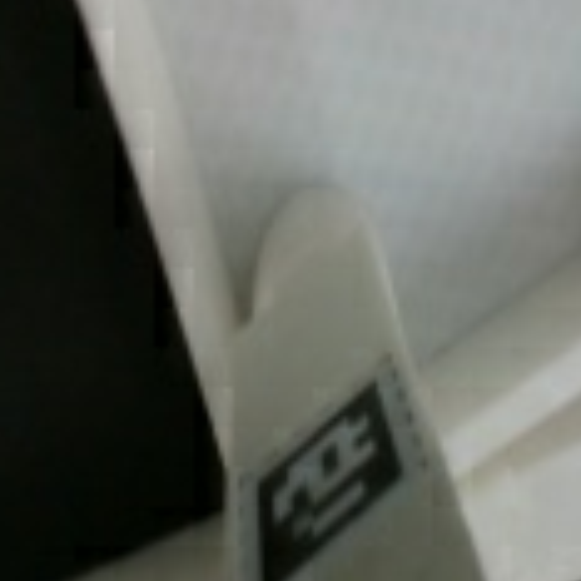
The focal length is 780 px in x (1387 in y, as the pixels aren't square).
What is the depth value of point 355,240? I need it in centimetres. Answer in a sentence.
=> The z-distance from the camera to point 355,240 is 17.1 centimeters.
Estimate depth: point 494,156. I need it in centimetres. Answer in a sentence.
=> The range from the camera to point 494,156 is 18.8 centimeters.
I want the one farther from the camera, point 434,568 or point 32,389. Answer in a sentence.
=> Comparing point 32,389 and point 434,568, the more distant object is point 32,389.
How much deeper does point 216,568 sit in the image than point 355,330? I need it in centimetres. Answer in a sentence.
=> Point 216,568 is farther from the camera than point 355,330 by 4.9 centimeters.
is point 374,548 further away than 4.4 centimeters from cam
=> yes
How distant is point 434,568 from point 494,156? I need it in centimetres. Answer in a sentence.
=> The direct distance between point 494,156 and point 434,568 works out to 10.7 centimeters.
